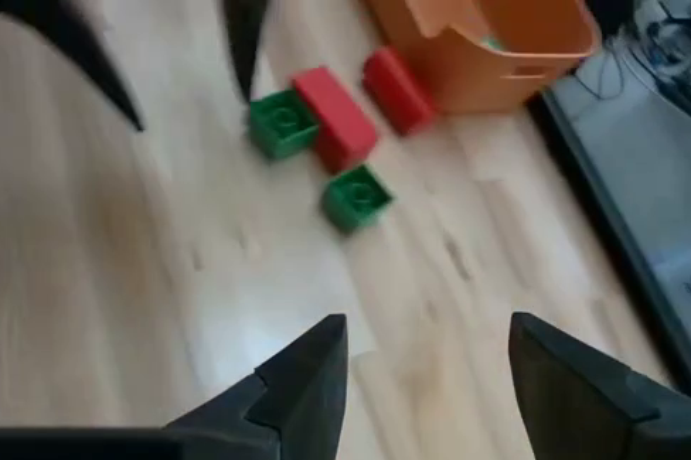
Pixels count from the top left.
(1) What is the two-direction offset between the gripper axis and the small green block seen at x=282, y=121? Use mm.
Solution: 74 mm to the left; 35 mm up
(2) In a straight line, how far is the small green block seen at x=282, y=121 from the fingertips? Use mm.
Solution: about 214 mm
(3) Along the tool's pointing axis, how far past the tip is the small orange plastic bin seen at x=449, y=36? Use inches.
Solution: about 9.0 in
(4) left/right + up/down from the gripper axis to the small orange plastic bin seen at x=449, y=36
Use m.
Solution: 0.031 m to the right; 0.086 m up
